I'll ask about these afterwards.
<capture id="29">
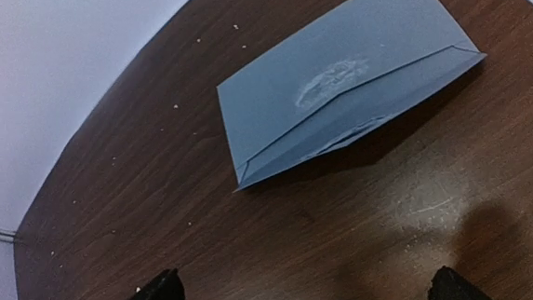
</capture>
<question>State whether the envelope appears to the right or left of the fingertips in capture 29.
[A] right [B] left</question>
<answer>A</answer>
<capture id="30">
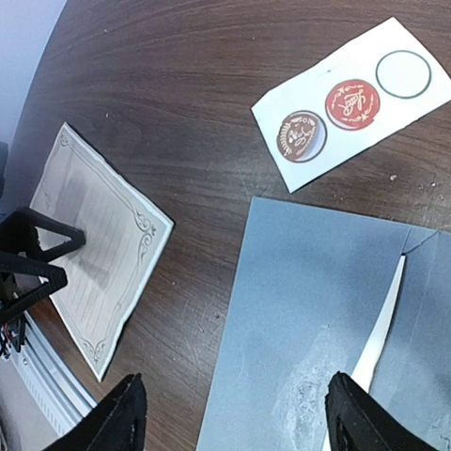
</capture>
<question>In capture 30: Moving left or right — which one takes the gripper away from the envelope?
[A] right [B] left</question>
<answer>B</answer>
